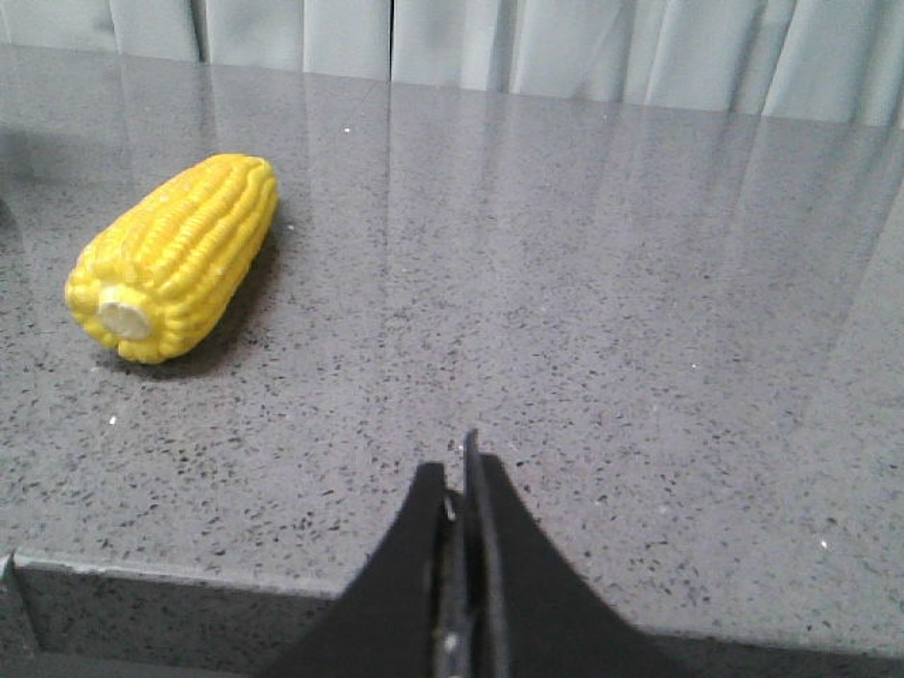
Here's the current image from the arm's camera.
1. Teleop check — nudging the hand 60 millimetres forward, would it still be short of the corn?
yes
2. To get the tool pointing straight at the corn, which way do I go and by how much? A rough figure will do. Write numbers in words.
one hundred two millimetres left, one millimetre up
